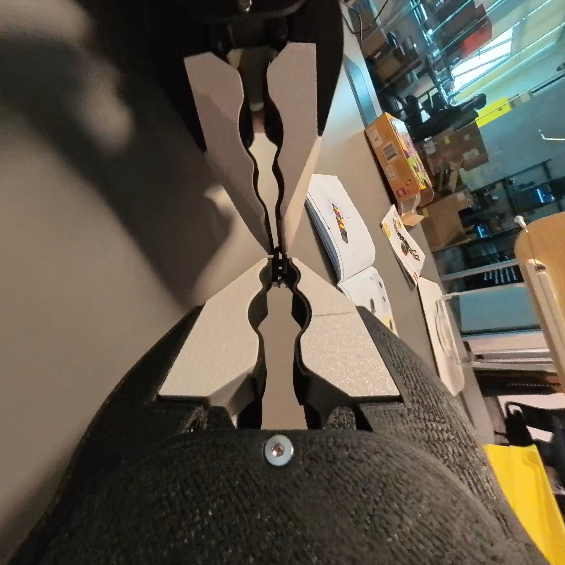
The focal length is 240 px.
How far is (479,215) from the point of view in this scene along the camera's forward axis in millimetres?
5002

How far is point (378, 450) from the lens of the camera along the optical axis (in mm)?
50

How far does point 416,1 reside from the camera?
3.084 meters

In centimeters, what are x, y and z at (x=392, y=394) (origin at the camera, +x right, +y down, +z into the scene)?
(2.9, 3.0, 6.5)

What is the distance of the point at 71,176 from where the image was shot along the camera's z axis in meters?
0.124

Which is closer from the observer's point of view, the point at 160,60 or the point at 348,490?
the point at 348,490

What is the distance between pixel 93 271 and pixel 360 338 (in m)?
0.130

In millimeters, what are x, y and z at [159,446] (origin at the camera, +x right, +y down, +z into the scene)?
(-26, 34, 51)

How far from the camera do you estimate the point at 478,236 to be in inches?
185.66

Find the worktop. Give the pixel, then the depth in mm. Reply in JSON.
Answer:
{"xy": [85, 274], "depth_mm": 119}

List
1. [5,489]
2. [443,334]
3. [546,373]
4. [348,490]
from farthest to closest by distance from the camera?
[546,373] > [443,334] > [5,489] > [348,490]

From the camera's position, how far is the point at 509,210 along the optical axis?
4785 millimetres

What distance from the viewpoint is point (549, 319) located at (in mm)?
378

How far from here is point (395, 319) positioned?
364 millimetres

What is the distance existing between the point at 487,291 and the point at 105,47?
5.259m

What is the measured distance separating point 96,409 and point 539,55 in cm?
689.7

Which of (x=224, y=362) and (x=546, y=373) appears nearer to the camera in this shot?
(x=224, y=362)

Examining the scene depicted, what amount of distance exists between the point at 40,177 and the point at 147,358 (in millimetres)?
112
